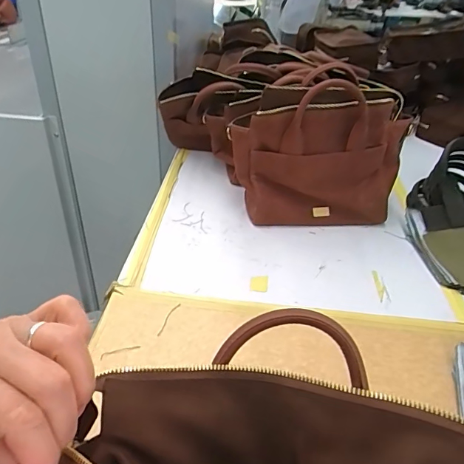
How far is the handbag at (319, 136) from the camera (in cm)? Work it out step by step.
Endpoints: (227, 126), (410, 125)
True size ≈ 30.9 cm
Size in the image = √((410 - 227)² + (126 - 125)²) = 183 px
Focal length ≈ 420 px
Distance = focal length × true size / size in the image = 420 × 30.9 / 183 = 70.9 cm
